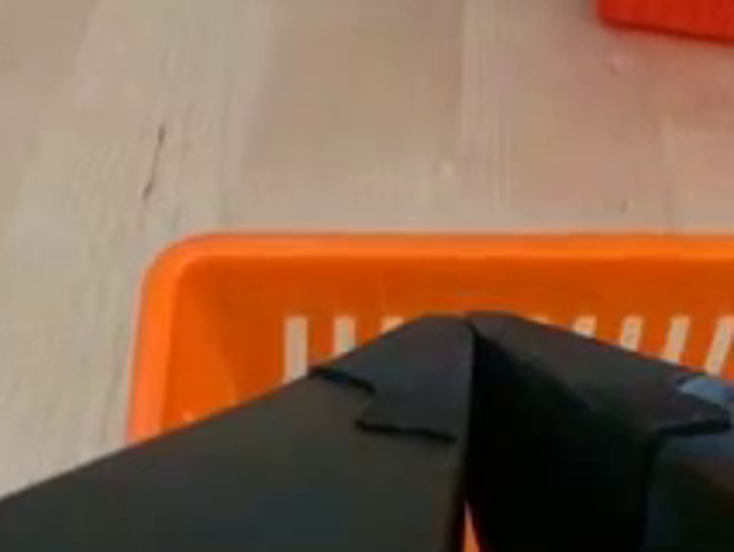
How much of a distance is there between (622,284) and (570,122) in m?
0.106

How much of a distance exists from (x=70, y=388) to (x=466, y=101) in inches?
4.43

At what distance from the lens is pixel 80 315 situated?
0.212 m

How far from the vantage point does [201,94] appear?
254 millimetres

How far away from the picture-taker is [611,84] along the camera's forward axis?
26.5 cm

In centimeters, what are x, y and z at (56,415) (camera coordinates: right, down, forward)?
(-5.5, 2.4, 19.8)

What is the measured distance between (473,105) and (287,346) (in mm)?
114

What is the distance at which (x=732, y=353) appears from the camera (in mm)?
167

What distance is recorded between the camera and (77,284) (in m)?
0.217

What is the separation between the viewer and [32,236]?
22.4cm

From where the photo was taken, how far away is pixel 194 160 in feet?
0.788

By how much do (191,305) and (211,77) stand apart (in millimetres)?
118

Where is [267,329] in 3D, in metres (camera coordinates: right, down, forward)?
(-0.014, 0.007, 0.159)

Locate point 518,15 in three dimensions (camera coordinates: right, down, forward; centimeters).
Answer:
(3.8, -6.6, 28.0)

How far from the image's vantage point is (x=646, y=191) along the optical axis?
0.243 metres

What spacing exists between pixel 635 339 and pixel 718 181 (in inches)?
3.71

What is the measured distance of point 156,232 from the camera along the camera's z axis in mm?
226
